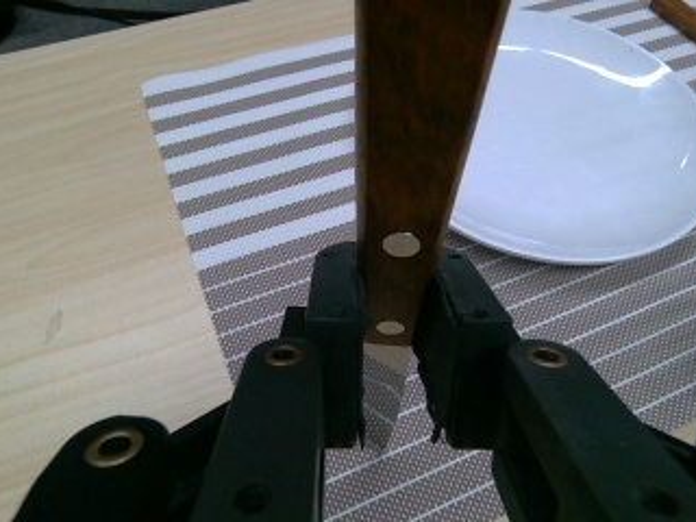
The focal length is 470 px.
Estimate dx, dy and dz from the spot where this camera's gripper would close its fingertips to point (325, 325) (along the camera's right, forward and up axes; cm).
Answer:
(-1.4, -3.9, -0.3)

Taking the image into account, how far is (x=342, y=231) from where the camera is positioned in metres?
0.248

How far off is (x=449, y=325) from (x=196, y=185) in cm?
21.5

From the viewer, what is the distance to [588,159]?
27.1cm

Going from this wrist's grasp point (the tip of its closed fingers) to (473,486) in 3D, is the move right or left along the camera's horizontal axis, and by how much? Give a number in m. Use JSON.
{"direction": "right", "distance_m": 0.040}

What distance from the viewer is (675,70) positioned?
1.049ft

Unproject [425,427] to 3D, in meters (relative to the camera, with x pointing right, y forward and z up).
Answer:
(0.033, 0.200, -0.071)

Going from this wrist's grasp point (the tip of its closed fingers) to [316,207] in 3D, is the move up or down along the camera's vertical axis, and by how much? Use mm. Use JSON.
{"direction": "up", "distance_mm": 36}

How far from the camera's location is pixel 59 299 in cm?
22.8

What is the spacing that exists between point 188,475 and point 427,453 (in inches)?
5.88

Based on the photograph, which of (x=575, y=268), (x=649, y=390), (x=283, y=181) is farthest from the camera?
(x=283, y=181)

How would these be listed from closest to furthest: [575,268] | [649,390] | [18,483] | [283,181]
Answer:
[18,483] < [649,390] < [575,268] < [283,181]

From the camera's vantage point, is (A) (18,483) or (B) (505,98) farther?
(B) (505,98)

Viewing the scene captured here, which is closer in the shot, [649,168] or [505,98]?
[649,168]

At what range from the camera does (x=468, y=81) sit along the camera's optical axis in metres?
0.058

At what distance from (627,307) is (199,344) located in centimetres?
20.6

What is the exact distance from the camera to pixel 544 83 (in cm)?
30.2

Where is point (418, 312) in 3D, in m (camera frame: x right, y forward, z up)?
(0.014, 0.096, -0.010)

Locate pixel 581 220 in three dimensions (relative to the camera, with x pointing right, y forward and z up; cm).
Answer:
(12.4, 24.8, 2.1)

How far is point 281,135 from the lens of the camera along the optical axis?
0.928 ft

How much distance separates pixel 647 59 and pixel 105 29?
146.1 centimetres

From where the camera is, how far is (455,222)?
0.762ft

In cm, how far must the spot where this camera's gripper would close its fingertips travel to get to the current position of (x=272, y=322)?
12.0

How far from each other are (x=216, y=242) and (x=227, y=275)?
2.1 cm

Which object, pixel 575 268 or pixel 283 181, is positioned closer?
pixel 575 268

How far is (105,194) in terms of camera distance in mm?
259
